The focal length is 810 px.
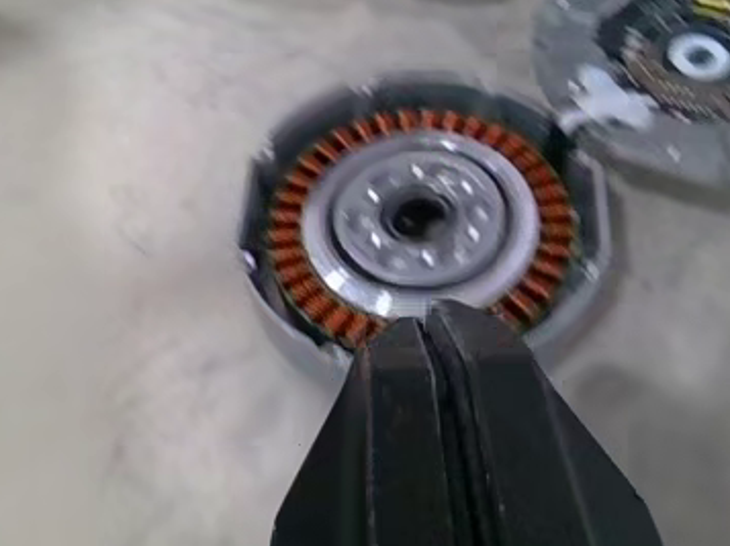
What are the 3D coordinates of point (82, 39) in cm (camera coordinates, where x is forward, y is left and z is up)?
(29.2, 10.2, 8.5)

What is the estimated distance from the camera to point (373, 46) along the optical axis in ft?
0.918

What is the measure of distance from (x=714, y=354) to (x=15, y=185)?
8.37 inches

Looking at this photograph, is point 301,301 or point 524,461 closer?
point 524,461

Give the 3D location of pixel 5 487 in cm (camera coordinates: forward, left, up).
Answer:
(20.1, 9.1, -5.4)

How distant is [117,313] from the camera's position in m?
0.227

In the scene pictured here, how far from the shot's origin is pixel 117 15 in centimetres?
29.8

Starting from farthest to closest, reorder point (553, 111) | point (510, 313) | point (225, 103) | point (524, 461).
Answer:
point (225, 103) > point (553, 111) > point (510, 313) > point (524, 461)

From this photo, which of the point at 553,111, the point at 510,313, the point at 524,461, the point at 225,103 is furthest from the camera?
the point at 225,103

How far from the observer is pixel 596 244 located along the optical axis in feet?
0.647

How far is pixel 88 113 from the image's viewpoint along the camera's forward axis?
0.887ft

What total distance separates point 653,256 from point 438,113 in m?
0.072

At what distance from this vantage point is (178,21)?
0.294 m

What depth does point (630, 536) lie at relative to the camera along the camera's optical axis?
64mm

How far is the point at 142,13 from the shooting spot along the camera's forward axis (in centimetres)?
29.8

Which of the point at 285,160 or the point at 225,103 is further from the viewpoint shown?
the point at 225,103

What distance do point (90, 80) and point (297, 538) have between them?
249 millimetres

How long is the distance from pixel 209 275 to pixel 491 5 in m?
0.142

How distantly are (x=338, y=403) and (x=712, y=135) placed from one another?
169mm

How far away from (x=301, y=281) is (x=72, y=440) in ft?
0.239

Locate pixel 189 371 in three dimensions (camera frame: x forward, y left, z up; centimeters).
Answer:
(21.7, 4.7, -2.7)

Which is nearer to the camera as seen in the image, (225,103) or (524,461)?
(524,461)

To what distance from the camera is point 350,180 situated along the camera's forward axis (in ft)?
0.718
